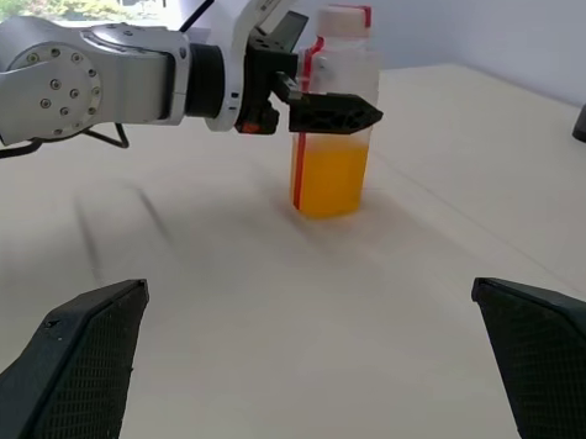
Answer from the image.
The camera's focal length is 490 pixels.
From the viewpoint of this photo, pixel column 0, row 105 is 258 millimetres away.
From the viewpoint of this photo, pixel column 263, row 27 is 332 millimetres away.
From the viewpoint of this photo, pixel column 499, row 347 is 96 millimetres away.
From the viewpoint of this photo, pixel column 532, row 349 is 84 millimetres away.
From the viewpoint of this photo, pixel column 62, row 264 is 327 millimetres away.
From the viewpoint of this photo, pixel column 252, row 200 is 423 millimetres away.
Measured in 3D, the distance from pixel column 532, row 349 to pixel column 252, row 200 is 350 millimetres.
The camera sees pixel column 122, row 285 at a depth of 92 millimetres.
